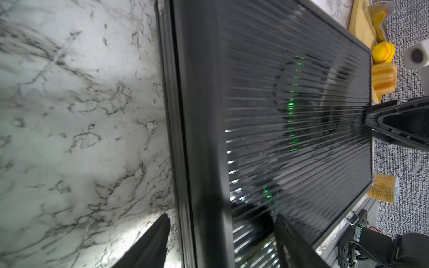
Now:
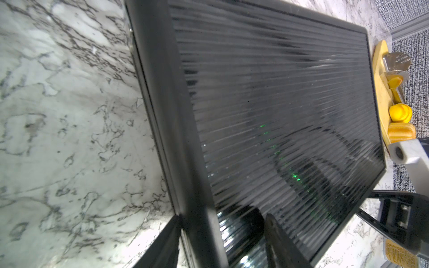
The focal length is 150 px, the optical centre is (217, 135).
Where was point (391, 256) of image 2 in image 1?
[370, 193]
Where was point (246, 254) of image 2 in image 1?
moved
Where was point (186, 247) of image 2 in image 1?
moved
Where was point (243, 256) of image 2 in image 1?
moved
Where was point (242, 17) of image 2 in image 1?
out of view
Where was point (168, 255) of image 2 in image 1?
on the gripper
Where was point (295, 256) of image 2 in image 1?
on the gripper
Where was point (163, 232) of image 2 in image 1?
on the gripper
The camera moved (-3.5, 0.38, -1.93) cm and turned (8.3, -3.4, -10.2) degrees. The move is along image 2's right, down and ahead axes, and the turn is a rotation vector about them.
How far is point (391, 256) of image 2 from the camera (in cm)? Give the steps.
In image 1: (370, 193)
Lens distortion: small, but non-square pixels can throw off triangulation
Estimated depth ≈ 42.8 cm
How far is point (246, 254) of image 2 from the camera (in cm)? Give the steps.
In image 1: it moved, so can't triangulate
Estimated depth ≈ 7.7 cm
